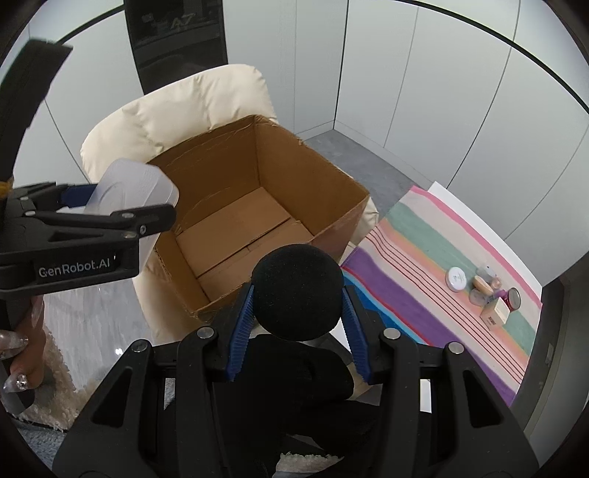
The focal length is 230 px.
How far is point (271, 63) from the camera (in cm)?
86.6
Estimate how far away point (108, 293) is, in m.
0.81
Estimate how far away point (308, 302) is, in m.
0.11
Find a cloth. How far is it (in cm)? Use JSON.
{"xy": [397, 269], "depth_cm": 42.6}
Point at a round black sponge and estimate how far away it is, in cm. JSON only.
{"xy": [297, 281], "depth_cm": 11.3}
